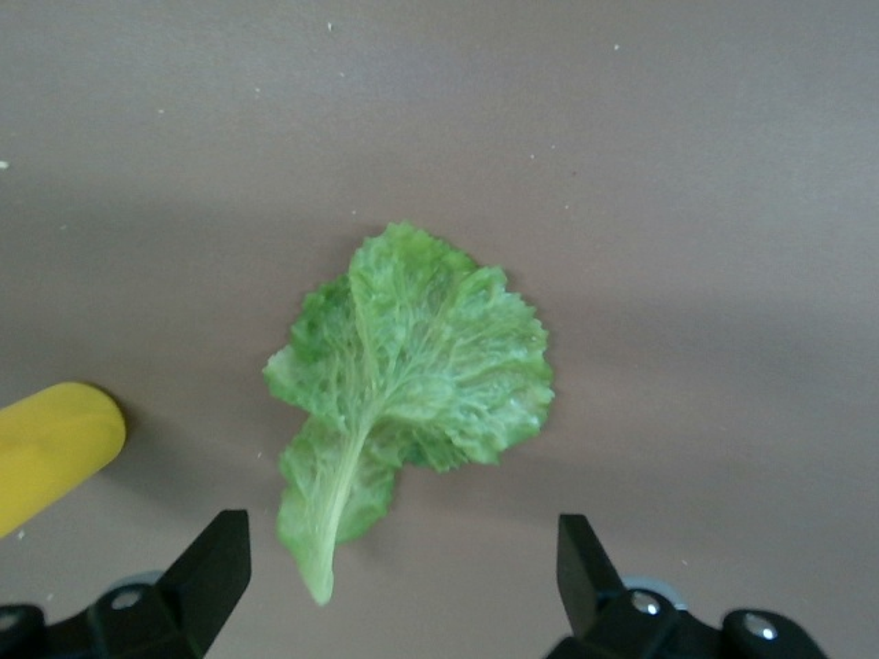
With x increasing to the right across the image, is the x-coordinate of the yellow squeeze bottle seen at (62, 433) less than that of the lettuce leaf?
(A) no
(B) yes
B
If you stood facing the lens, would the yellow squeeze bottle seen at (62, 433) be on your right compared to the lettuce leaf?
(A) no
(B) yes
B
